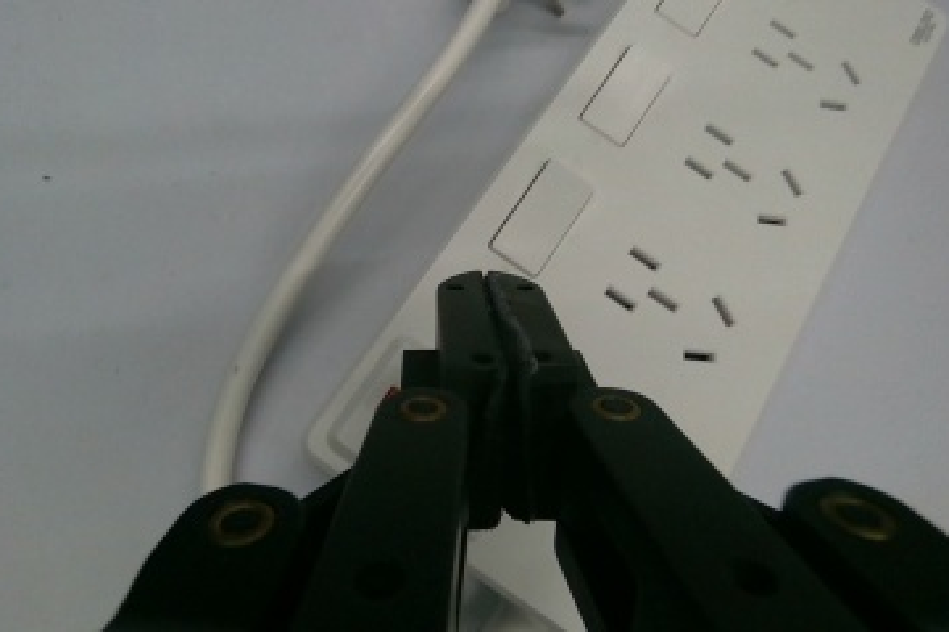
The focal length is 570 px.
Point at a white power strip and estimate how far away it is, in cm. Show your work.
Position in the image: (668, 204)
Endpoints: (515, 154), (787, 353)
Apparent size = √((787 − 515)² + (353 − 154)²) = 337 px
Actual size ≈ 8.4 cm
Distance = focal length × actual size / apparent size = 570 × 8.4 / 337 = 14.2 cm
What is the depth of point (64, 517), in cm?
13.3
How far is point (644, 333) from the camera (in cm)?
13.7
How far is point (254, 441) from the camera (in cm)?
14.3
